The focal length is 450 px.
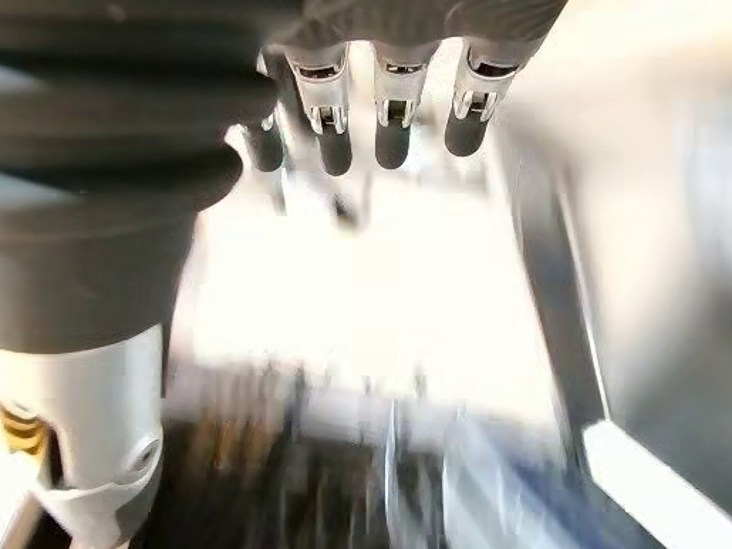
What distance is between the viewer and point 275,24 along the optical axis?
0.064 meters

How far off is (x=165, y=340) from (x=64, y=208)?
0.060 meters

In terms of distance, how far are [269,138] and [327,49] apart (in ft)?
0.283

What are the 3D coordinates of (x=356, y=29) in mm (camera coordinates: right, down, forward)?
(-2, -50, 94)

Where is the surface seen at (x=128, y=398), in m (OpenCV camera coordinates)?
(-0.054, 0.028, 0.097)

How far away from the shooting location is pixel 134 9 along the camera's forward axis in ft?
0.151

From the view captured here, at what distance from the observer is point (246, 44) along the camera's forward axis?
0.208ft

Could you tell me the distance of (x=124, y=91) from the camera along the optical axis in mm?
54

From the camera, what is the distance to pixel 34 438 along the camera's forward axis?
3.84 inches

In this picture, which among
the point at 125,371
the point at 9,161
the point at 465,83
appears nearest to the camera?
the point at 9,161

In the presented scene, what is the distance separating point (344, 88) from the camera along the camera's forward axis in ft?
0.502

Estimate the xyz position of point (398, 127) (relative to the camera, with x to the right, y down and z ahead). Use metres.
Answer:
(0.011, -0.052, 0.162)

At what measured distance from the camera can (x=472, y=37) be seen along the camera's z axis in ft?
0.341

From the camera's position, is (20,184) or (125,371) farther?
(125,371)

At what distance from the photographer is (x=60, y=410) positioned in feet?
0.304

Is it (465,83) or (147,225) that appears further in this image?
(465,83)

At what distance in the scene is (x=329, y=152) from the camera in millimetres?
176

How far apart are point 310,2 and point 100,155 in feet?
0.129

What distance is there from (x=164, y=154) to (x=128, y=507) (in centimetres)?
10.8

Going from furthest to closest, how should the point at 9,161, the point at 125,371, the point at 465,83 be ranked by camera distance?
the point at 465,83, the point at 125,371, the point at 9,161

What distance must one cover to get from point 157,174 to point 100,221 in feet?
0.034

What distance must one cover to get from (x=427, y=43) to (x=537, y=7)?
0.024 metres

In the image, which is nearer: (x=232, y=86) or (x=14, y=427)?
(x=232, y=86)
